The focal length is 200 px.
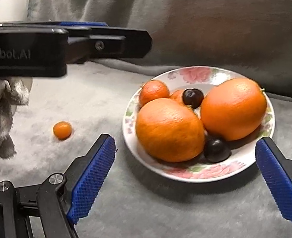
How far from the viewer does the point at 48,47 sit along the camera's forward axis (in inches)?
2.72

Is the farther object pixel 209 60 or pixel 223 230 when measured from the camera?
pixel 209 60

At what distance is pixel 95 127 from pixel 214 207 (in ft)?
0.61

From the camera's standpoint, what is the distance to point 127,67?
0.37m

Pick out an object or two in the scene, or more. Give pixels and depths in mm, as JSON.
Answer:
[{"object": "blanket-draped bolster", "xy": [231, 7], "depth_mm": 204}]

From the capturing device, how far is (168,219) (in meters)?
0.18

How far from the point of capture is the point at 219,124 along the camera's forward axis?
190mm

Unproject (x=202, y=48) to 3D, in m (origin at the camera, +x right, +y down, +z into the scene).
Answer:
(0.081, -0.102, 0.273)

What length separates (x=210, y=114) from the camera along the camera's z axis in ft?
0.65

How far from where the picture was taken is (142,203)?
19.6 cm

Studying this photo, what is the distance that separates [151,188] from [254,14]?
9.27 inches

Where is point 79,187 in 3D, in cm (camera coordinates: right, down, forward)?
(-2.9, 2.9, 7.9)

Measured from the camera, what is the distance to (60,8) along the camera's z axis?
368mm

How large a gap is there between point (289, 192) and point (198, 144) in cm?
12.4

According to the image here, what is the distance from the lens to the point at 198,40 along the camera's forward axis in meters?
0.27

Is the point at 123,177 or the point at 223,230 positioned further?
the point at 123,177

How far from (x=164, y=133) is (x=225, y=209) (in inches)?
3.79

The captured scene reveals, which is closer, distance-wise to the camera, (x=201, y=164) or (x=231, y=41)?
(x=201, y=164)
